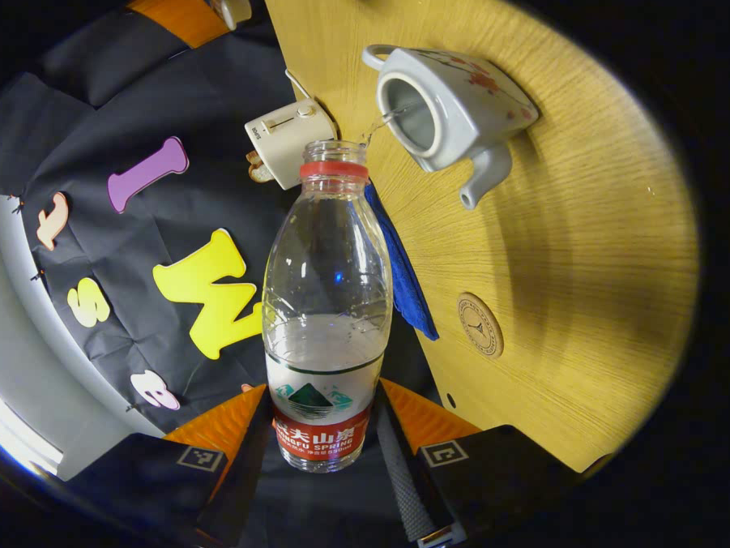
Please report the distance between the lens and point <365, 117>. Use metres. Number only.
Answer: 0.309
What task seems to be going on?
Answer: Water is being poured from a plastic bottle into a teapot.
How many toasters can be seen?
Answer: One
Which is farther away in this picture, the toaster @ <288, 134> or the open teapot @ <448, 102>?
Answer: toaster
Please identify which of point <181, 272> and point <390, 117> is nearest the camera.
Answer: point <390, 117>
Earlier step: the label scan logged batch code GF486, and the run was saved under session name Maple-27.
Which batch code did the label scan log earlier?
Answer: The label scan logged batch code GF486.
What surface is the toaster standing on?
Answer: A light wooden table
